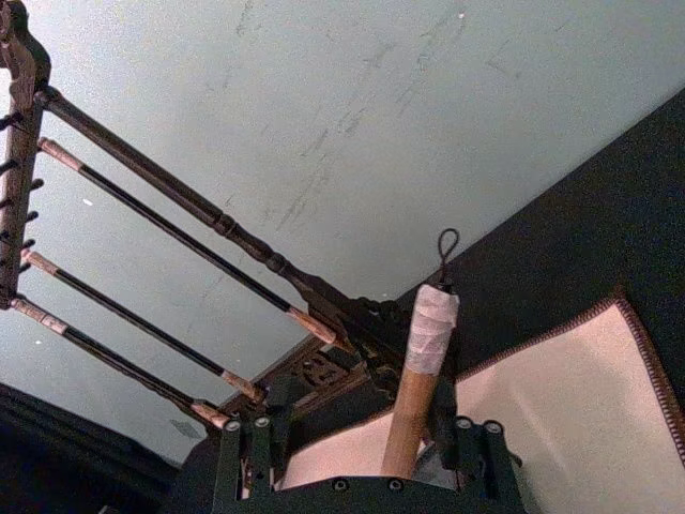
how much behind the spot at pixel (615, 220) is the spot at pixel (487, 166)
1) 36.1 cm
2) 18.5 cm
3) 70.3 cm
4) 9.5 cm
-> 4
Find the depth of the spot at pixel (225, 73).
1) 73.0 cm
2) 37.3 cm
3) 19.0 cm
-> 2
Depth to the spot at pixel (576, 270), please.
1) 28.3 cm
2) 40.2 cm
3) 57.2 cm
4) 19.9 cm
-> 1
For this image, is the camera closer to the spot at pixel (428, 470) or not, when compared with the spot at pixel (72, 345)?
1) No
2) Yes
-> 2
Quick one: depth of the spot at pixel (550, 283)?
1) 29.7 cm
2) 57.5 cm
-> 1
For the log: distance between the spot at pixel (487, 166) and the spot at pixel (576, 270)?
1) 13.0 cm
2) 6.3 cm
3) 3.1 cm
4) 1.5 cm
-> 1
